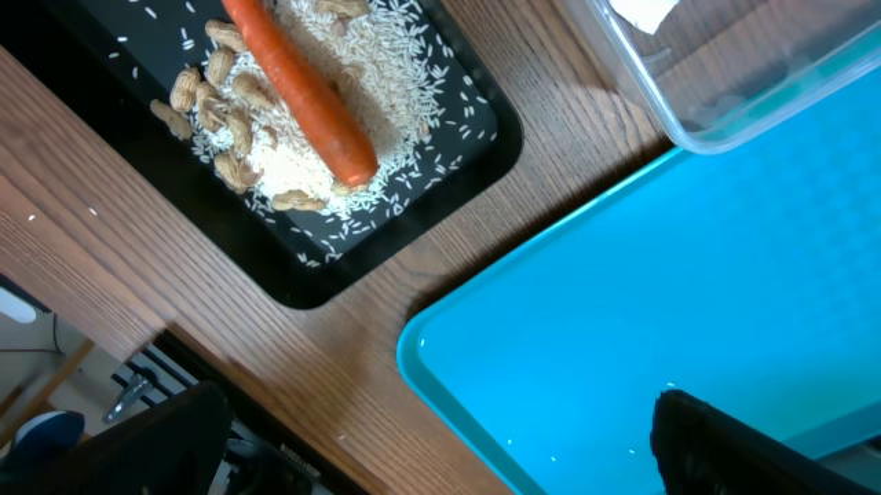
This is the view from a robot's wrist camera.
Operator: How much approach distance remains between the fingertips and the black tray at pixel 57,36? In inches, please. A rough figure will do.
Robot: 8
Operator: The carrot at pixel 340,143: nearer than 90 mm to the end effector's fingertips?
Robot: no
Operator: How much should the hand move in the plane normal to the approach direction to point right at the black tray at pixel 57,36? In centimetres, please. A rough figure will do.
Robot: left by 21 and up by 7
